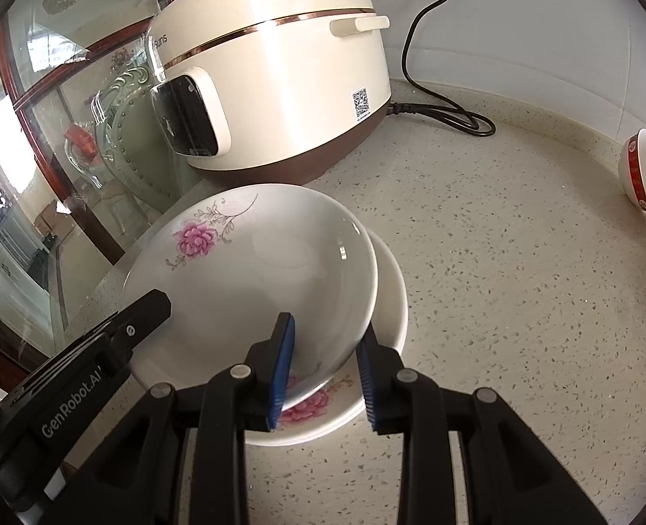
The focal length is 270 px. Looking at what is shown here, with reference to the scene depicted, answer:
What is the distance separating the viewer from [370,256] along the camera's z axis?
121 mm

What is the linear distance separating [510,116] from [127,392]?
53.0cm

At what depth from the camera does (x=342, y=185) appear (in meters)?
0.243

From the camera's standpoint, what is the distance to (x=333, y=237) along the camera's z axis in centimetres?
14.7

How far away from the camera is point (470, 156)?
0.241m

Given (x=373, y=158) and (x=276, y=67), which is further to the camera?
(x=373, y=158)

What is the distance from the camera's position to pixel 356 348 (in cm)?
10.3

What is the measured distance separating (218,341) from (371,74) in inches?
10.57

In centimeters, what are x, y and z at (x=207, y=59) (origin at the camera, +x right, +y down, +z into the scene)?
(-8.5, -14.7, 14.1)

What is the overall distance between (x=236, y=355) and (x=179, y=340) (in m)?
0.039

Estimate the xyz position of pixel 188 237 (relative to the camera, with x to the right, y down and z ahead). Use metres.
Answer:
(-0.094, -0.017, 0.171)

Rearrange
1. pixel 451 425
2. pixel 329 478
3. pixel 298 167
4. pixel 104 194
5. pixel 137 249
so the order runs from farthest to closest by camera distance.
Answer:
pixel 104 194 > pixel 137 249 > pixel 298 167 > pixel 329 478 > pixel 451 425

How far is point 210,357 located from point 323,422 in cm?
7.6

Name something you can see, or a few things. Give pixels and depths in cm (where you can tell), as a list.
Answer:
- power cord [443, 111]
- rice cooker [277, 80]: 16.4 cm
- flowered bowl [251, 263]: 17.0 cm
- speckled countertop [517, 289]: 14.3 cm

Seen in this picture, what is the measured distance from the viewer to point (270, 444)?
4.04 inches

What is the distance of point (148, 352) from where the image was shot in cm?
11.8

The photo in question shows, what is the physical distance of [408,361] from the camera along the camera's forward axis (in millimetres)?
134

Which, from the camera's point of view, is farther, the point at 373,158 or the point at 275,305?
the point at 373,158
